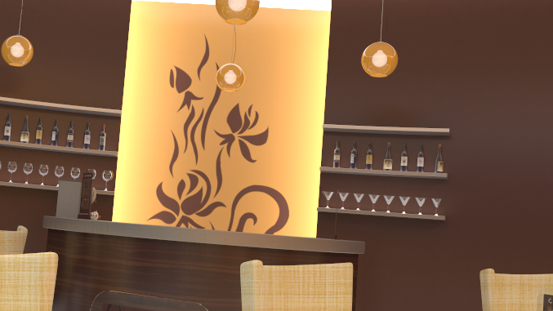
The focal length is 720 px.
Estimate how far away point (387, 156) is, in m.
7.416
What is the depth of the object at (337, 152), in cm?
758.1
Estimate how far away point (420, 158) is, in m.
7.313
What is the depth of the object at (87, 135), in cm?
776.3
